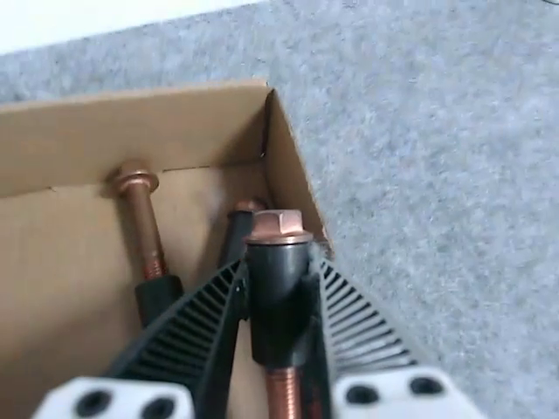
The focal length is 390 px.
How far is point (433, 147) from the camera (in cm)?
24.1
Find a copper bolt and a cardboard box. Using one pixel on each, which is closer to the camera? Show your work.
Copper bolt: pixel (282, 381), depth: about 12.4 cm
Cardboard box: pixel (218, 143), depth: about 20.0 cm
Depths: 12.4 < 20.0
Closer: copper bolt
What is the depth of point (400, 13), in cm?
31.4
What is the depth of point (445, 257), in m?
0.200
